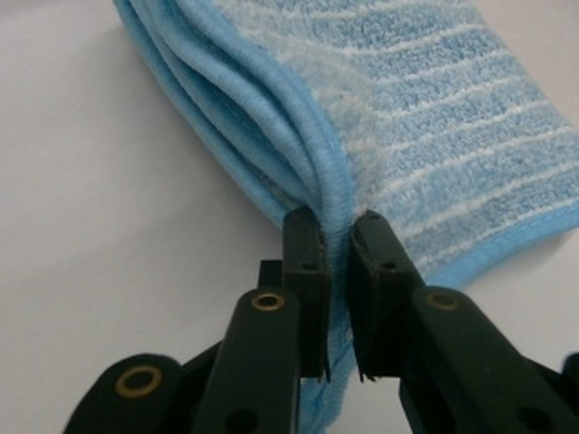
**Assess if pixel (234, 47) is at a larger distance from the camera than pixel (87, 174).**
nope

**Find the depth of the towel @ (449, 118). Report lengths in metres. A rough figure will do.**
0.13

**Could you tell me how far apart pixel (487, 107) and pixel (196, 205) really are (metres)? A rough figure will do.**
0.11

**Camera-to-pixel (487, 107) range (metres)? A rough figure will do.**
0.14

